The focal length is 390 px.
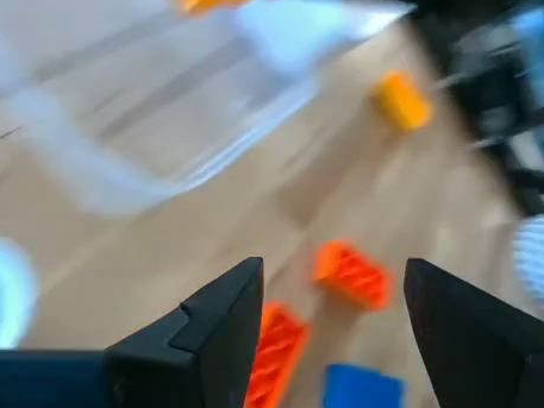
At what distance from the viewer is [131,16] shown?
0.875 feet

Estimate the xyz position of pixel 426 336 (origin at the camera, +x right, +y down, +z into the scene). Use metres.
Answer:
(0.037, 0.031, 0.088)

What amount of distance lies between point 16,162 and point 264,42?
20.9 cm

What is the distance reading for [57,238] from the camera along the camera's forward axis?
20.6 centimetres

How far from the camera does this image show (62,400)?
0.04 meters

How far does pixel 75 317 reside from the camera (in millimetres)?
200

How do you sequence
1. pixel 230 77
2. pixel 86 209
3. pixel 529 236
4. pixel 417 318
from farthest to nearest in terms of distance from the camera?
pixel 529 236
pixel 230 77
pixel 86 209
pixel 417 318

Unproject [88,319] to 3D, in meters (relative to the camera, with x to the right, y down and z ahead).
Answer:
(-0.093, 0.059, 0.203)

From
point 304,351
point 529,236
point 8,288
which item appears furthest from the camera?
point 529,236

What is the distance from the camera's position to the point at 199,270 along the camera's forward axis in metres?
0.24

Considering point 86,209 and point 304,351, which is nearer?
point 86,209

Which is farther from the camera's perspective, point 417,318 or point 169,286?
point 169,286

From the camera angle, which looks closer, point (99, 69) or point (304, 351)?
point (99, 69)

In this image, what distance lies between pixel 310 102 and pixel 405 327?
22.1 cm

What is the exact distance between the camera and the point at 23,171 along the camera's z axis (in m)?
0.21

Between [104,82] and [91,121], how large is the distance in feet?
0.09

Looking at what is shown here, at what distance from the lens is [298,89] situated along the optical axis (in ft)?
1.12

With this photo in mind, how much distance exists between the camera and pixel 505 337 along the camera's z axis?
6.0cm

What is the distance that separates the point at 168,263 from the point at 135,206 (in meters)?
0.04

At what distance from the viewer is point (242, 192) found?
0.28 m

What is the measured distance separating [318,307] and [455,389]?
0.22 metres

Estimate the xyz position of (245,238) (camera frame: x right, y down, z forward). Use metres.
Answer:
(-0.017, 0.024, 0.269)

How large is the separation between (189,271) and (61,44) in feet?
0.50
